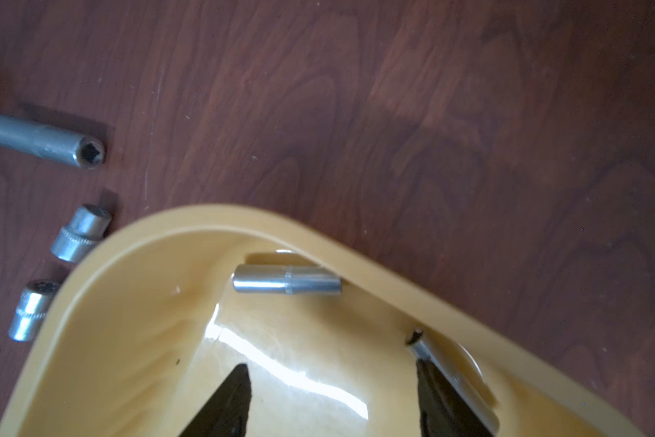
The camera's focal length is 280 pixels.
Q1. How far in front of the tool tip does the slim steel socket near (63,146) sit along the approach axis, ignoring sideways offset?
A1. 5.9 centimetres

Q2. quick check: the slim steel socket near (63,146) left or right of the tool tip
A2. left

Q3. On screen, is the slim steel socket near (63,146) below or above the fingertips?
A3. above

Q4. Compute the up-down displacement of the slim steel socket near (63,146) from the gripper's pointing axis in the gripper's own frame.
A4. up: 6.0 centimetres

